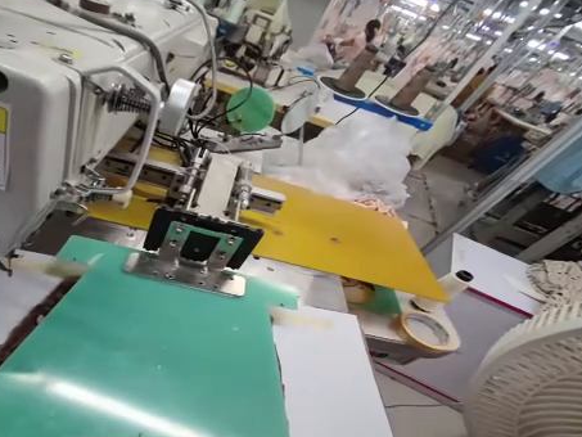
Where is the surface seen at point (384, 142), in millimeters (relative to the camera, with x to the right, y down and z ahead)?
(191, -209, 933)

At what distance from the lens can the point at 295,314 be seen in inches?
15.95

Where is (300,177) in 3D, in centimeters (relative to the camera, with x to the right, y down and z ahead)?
(1.7, -11.4, 92.3)

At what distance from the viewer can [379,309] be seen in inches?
27.47

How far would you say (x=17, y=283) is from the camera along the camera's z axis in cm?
32.7

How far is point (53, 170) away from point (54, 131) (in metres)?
0.032

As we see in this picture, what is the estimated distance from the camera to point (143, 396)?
0.807ft

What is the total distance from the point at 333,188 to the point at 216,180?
1.702 ft

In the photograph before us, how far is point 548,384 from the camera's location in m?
0.342

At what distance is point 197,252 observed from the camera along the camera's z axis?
395 mm

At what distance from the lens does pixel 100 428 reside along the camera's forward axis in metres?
0.219

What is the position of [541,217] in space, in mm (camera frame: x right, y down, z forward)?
(2196, 22, 3983)

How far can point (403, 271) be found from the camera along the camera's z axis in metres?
0.664

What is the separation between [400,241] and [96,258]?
1.817 feet

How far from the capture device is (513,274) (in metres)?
1.371
